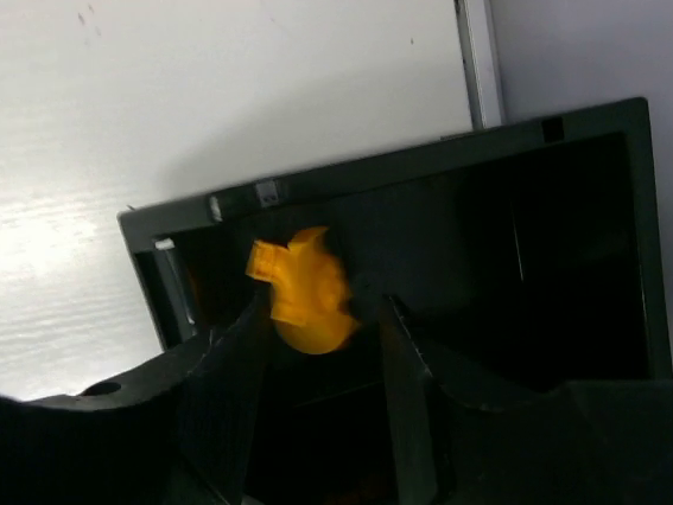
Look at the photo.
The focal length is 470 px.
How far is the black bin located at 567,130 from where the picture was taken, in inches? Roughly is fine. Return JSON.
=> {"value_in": 6}
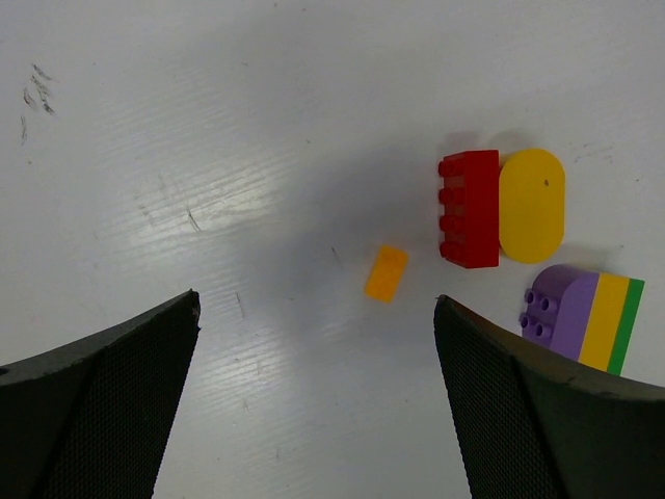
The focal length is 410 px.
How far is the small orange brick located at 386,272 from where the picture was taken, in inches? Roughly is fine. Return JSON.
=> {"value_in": 10}
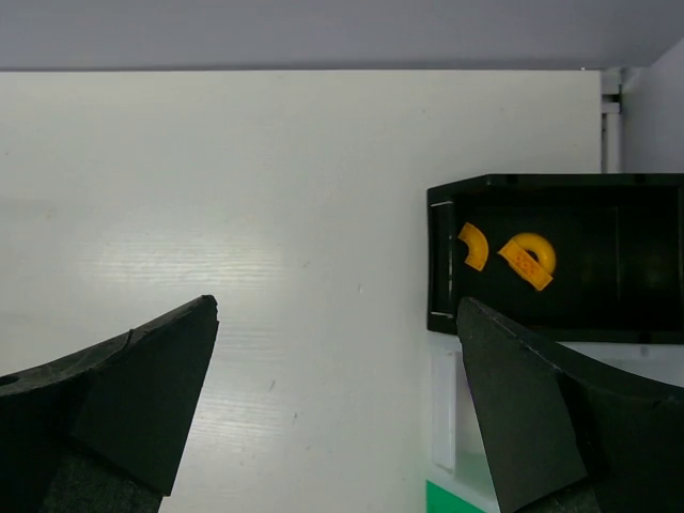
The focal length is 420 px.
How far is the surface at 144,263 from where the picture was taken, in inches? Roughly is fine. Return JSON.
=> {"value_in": 16}
